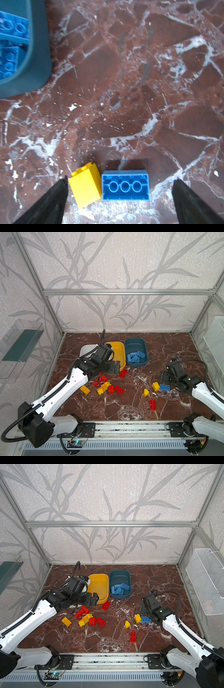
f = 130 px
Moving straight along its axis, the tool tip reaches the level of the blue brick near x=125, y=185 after 5.4 cm.
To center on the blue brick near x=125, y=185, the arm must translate right.
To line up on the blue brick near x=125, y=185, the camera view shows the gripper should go down.
